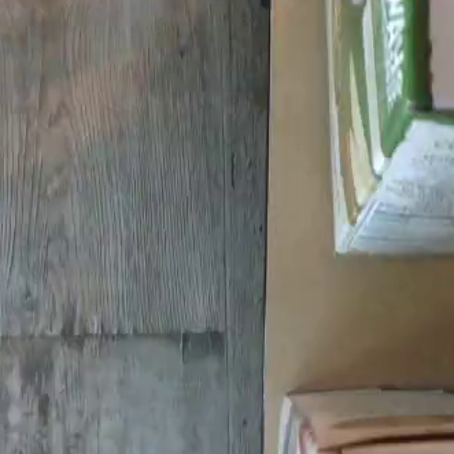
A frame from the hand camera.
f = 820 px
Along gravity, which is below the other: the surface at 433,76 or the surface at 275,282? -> surface at 275,282
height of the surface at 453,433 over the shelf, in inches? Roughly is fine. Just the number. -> 8
